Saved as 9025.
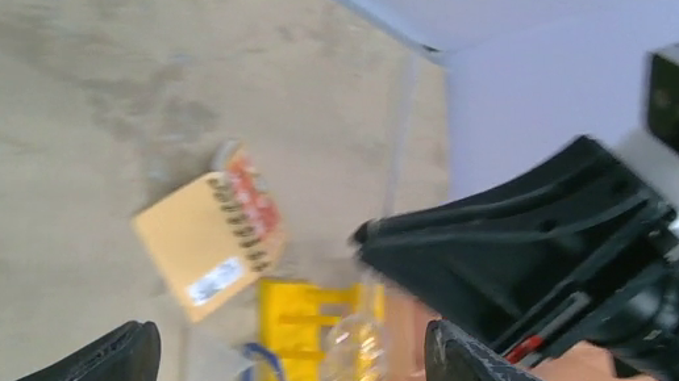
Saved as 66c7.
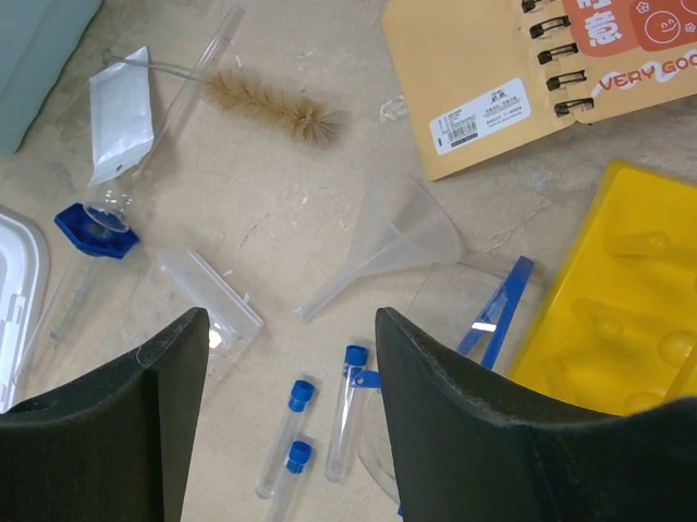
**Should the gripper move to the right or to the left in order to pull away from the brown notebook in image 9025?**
right

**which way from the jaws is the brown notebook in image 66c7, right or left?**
right

